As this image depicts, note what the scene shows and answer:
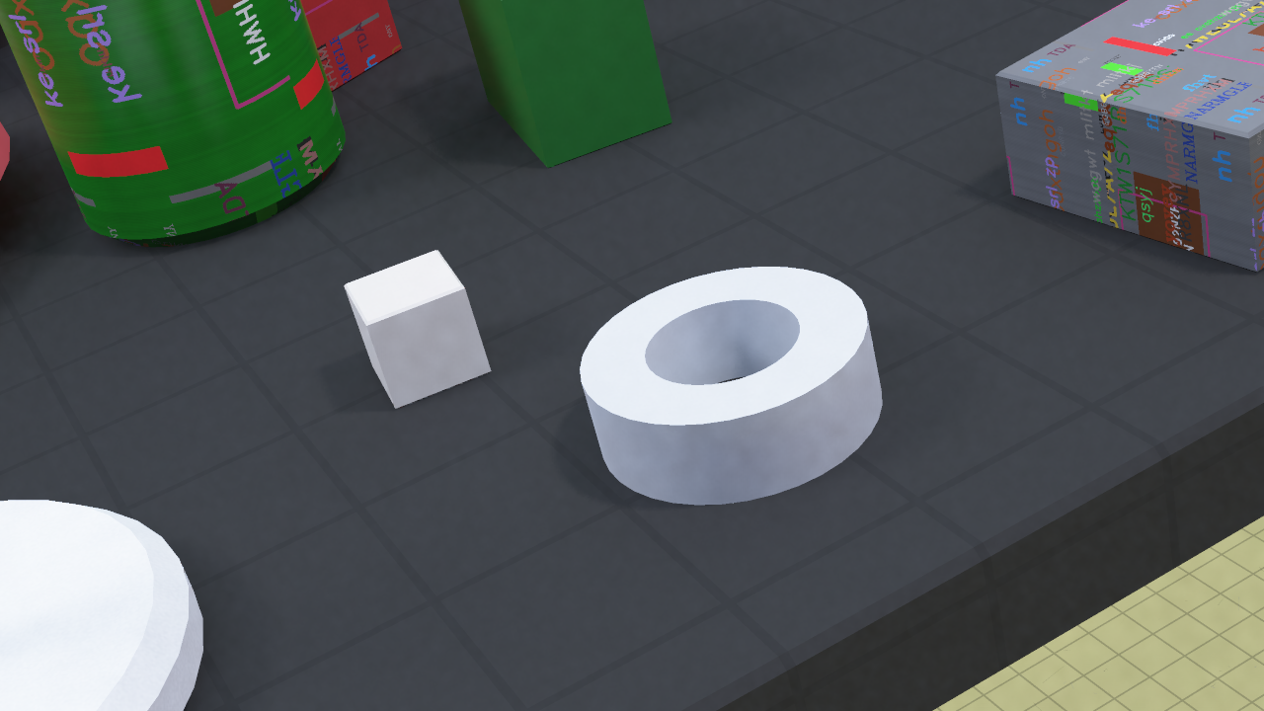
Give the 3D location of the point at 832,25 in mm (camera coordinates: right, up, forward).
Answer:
(61, 100, 549)

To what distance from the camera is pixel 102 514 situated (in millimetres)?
366

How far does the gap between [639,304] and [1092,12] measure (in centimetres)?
19.9

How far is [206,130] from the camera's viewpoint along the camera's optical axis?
49.7 centimetres

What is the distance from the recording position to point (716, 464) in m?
0.346

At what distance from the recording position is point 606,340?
1.237ft

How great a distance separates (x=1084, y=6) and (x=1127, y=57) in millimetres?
119

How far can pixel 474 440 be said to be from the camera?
39.2 centimetres

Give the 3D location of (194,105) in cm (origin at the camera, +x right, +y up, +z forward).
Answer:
(-11.9, 6.8, 49.3)

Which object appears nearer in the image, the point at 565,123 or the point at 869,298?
the point at 869,298

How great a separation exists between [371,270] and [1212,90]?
0.216 metres

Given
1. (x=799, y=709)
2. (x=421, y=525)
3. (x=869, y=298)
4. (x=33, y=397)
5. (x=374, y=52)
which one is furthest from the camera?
(x=374, y=52)

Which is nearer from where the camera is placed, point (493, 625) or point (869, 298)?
point (493, 625)

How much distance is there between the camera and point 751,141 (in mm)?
490

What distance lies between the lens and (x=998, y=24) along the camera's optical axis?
520mm

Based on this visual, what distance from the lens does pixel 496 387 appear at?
409mm

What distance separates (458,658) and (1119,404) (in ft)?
0.443

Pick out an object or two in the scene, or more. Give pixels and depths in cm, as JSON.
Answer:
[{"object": "cube", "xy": [418, 328], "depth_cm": 40.4}]
